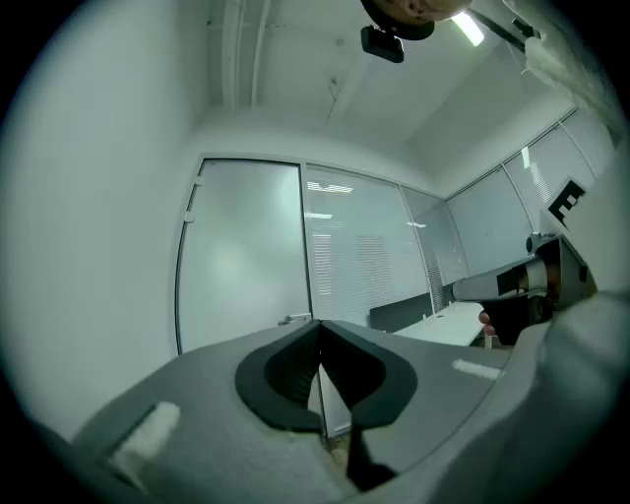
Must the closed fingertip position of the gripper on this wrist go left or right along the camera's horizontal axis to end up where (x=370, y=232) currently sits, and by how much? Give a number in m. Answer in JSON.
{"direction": "right", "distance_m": 0.475}

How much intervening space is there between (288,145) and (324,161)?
0.397 metres

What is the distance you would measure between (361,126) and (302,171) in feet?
5.539

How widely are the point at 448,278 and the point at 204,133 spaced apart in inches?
124.14

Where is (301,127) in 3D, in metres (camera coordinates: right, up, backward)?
(-0.175, 1.439, -1.449)

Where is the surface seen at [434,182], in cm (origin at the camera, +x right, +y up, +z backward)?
(221.1, 126.1, -221.0)

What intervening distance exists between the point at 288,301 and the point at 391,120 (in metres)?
3.228

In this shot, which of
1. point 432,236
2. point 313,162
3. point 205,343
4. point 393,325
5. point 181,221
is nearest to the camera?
point 205,343

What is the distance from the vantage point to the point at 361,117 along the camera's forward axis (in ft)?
6.108

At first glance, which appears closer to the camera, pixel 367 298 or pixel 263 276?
pixel 263 276

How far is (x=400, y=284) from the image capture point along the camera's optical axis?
121.2 cm

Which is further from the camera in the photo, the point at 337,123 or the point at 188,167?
the point at 337,123

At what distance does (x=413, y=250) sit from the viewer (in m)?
1.393

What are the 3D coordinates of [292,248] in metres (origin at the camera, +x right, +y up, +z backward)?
(-0.164, 0.008, -1.017)

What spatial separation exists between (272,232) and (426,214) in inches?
77.00

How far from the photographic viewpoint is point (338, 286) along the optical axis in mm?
1036

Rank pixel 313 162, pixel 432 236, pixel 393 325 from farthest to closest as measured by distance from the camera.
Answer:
pixel 432 236, pixel 313 162, pixel 393 325

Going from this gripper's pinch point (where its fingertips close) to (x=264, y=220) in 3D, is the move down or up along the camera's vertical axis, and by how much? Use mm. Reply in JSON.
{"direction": "up", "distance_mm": 265}

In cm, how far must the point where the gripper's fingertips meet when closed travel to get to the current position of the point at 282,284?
86.1

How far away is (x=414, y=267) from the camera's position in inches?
52.31

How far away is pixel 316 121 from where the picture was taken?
157.9cm

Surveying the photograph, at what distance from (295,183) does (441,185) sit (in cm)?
277.0

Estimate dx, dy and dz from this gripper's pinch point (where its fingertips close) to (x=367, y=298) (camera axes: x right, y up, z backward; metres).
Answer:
(0.386, -0.326, -0.971)

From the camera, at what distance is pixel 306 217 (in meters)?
1.114

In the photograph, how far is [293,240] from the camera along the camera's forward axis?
1.036 meters

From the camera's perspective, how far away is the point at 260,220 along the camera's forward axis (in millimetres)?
1000

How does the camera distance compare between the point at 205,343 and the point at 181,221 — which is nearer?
the point at 205,343
